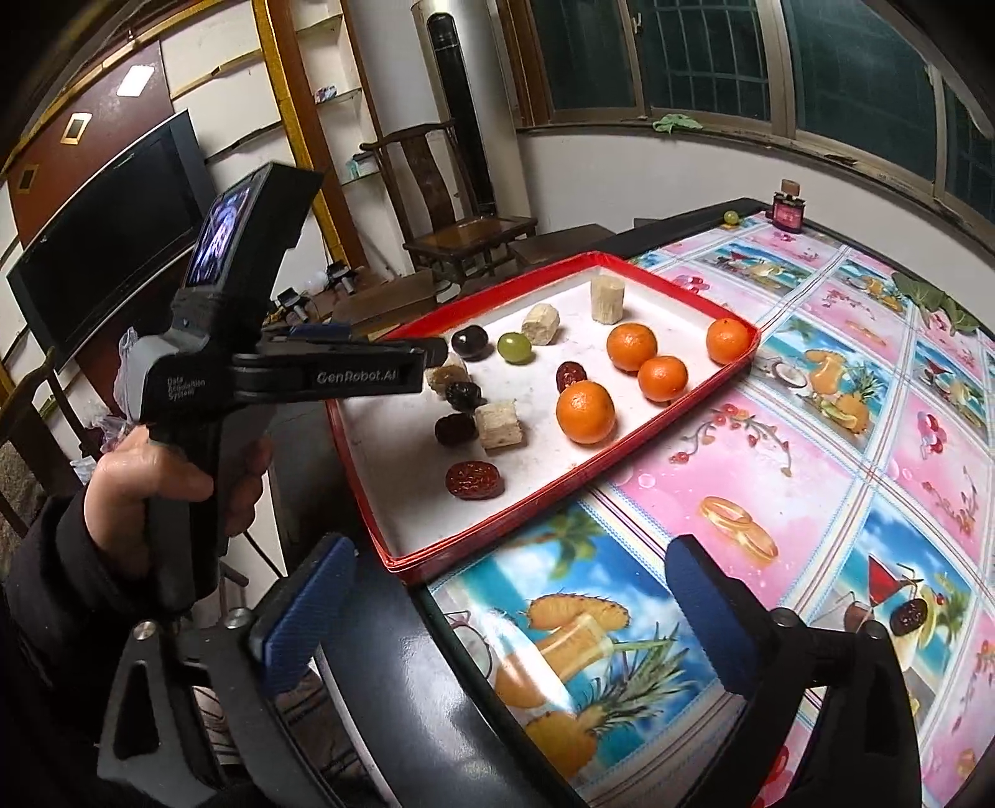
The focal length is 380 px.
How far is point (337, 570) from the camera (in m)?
0.095
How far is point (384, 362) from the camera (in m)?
0.151
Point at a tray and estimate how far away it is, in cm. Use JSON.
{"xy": [395, 464], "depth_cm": 24.7}
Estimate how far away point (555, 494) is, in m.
0.191
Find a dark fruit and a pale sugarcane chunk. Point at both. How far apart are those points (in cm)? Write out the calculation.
Dark fruit: pixel (471, 478), depth ≈ 21.1 cm
Pale sugarcane chunk: pixel (540, 324), depth ≈ 29.3 cm
Difference in the image plane ≈ 11.9 cm
Depth difference = 29.3 - 21.1 = 8.2 cm
Distance = √(difference in the image plane² + depth difference²) = √(11.9² + 8.2²) = 14.5 cm
